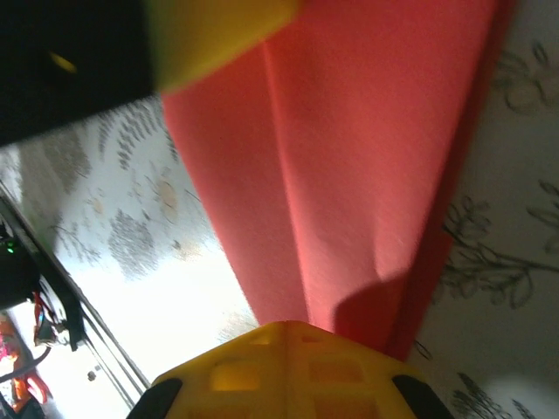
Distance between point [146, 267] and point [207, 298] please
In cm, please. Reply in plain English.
Point [146, 267] and point [207, 298] sit about 4.9 centimeters from each other.
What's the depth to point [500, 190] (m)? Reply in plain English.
Point [500, 190] appears at a camera distance of 0.060 meters.
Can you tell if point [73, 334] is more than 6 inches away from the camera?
yes
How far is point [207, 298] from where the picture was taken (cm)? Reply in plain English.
Point [207, 298] sits 13.9 centimeters from the camera.
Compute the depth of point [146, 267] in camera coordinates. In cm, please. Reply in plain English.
From the viewpoint of this photo, point [146, 267] is 17.0 centimeters away.
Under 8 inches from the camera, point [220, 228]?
yes
